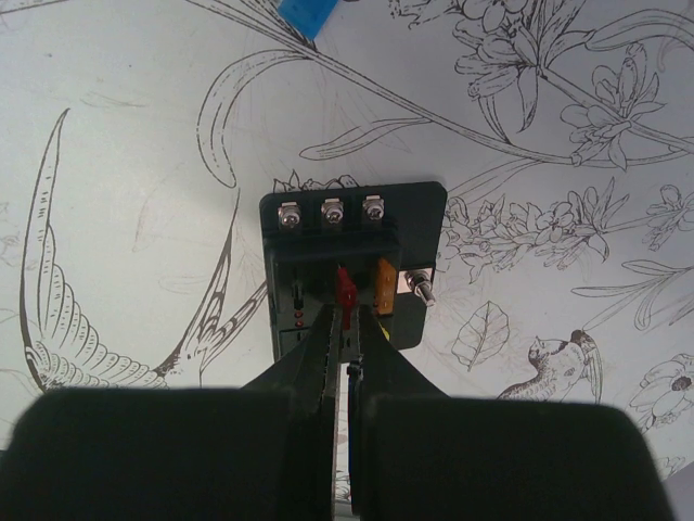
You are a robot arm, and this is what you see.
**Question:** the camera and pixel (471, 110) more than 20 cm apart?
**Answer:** No

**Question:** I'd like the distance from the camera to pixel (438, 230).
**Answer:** About 17.3 cm

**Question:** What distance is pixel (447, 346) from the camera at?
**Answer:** About 22.3 cm

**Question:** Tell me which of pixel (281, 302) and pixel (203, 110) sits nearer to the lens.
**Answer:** Pixel (203, 110)

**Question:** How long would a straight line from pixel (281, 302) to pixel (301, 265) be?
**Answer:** About 1.7 cm

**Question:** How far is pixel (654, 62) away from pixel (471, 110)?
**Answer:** About 7.5 cm

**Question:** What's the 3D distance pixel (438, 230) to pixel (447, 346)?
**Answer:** About 7.7 cm

